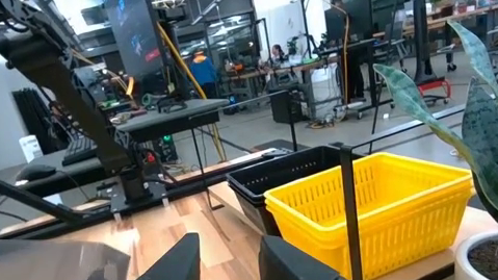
> Estimate the gripper-frame move that brings the fingertips to the potted plant near (x=496, y=145). [inches] Leave out the unit. Count left and down and forward as positive.
(-7.6, -0.1, 5.1)
